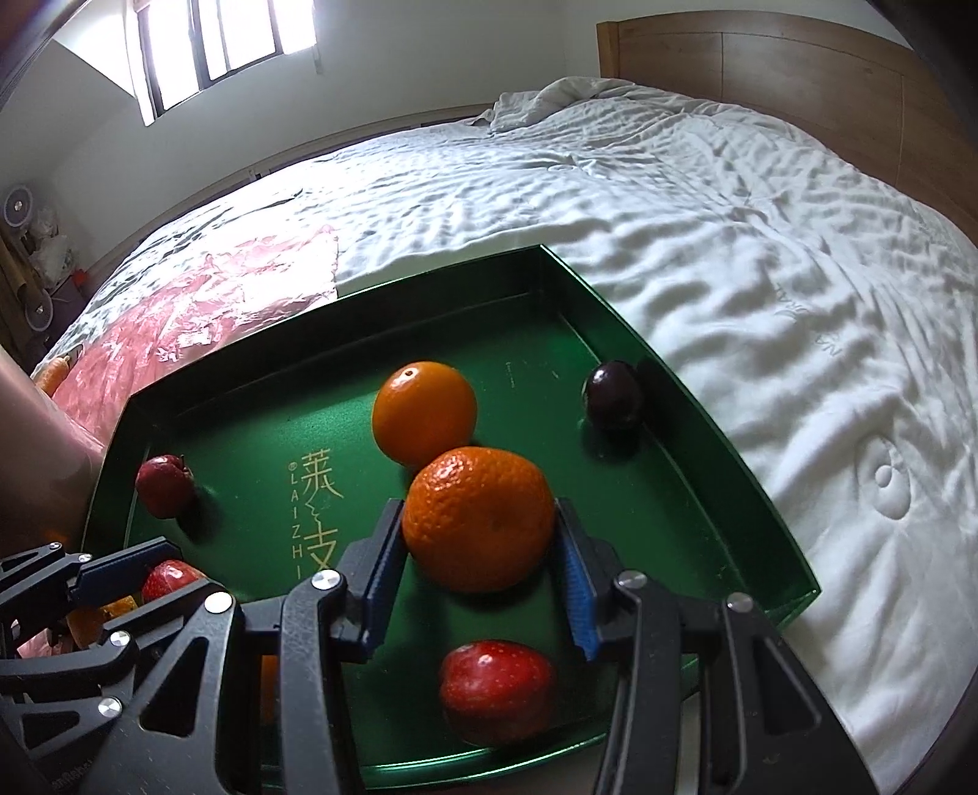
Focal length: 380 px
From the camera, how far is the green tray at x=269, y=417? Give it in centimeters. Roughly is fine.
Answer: 19
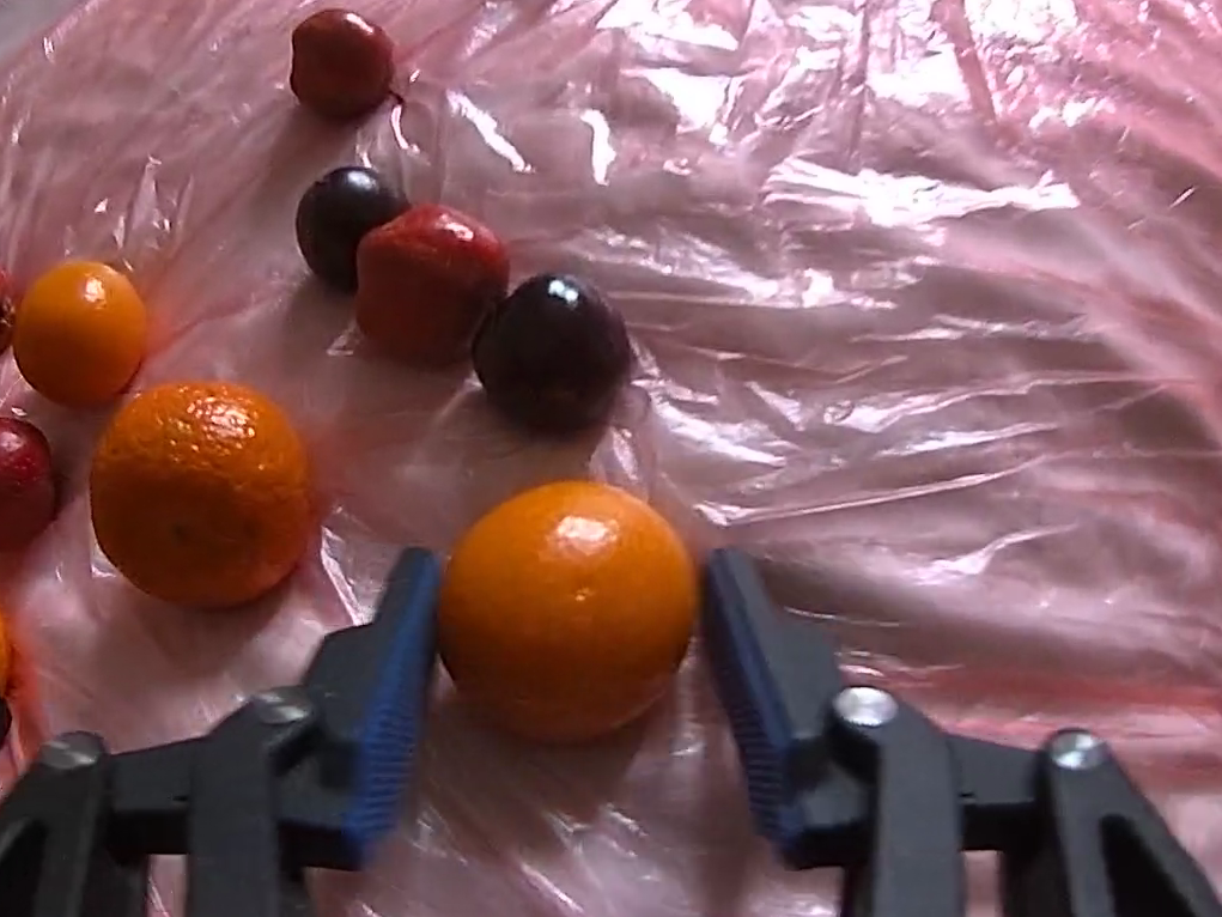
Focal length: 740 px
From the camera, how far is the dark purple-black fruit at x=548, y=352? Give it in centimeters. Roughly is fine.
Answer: 13
